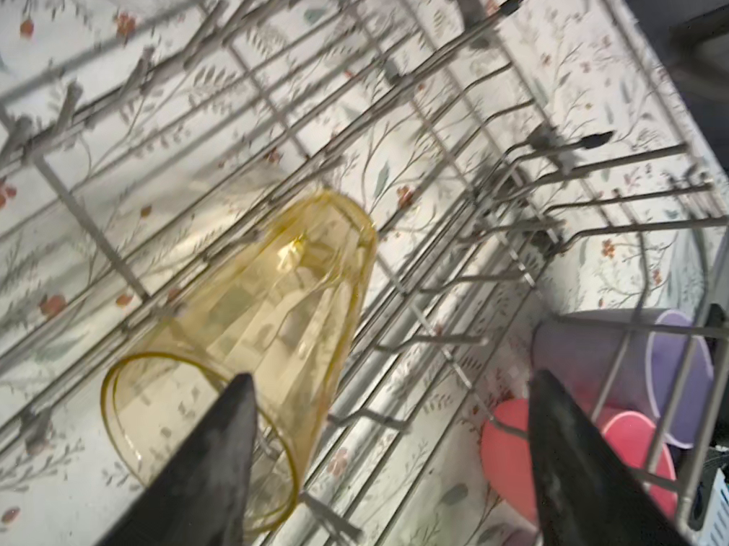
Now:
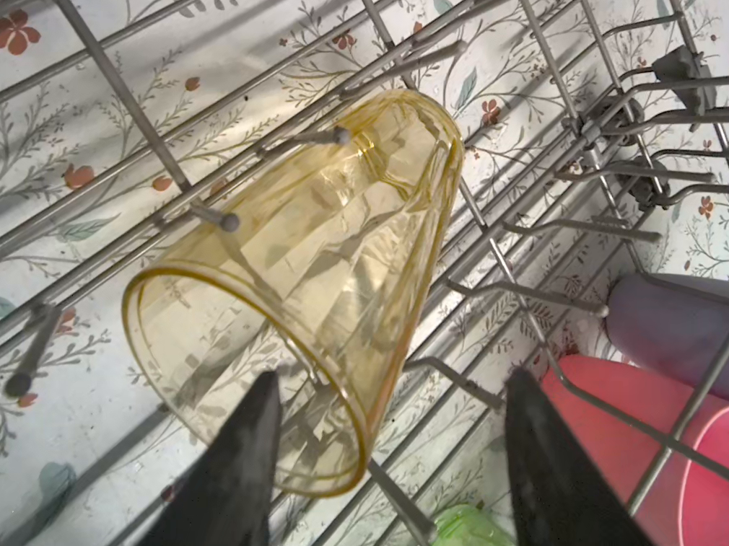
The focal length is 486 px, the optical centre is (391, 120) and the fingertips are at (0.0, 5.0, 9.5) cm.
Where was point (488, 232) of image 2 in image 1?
[409, 298]
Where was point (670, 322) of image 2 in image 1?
[577, 352]
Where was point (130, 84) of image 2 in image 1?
[95, 220]
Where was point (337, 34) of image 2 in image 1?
[266, 153]
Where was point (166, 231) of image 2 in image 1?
[130, 335]
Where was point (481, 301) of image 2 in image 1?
[414, 361]
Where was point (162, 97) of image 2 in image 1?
[121, 226]
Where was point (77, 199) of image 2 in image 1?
[52, 324]
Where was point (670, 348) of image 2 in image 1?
[578, 375]
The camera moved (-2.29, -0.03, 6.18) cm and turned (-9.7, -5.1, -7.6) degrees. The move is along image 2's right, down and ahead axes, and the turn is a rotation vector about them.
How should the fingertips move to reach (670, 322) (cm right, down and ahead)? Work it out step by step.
In image 1: (577, 352)
Lens distortion: small
Without the rotation = (577, 352) rotated by (9.7, 5.1, 7.6) degrees = (587, 288)
Shift in x = 587 − 670 = -83 px
Pixels from centre = 587 − 391 = 196 px
Depth = (focal length × move right − pixels from centre × move ahead) ÷ shift = (486 × (-2.29) − 196 × 6.18) ÷ (-83) = (-1112.94 − 1211.28) ÷ (-83) = -2324.22 ÷ (-83) = 28.0 cm
Right of the camera ≈ 16.1 cm
Down from the camera ≈ 10.9 cm
Offset = (right, down, depth) − fingertips = (16.1, 10.9, 28.0) − (0.0, 5.0, 9.5) = (16.1, 5.9, 18.5) cm
Is that point where the fingertips would close? no
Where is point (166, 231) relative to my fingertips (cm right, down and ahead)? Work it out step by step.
In image 1: (130, 335)
Lens distortion: small, but non-square pixels can throw off triangulation
Estimated depth ≈ 20.1 cm
Right of the camera ≈ -9.3 cm
Down from the camera ≈ 4.3 cm
Offset = (right, down, depth) − fingertips = (-9.3, 4.3, 20.1) − (0.0, 5.0, 9.5) = (-9.3, -0.7, 10.6) cm
Is that point where the fingertips would close? no
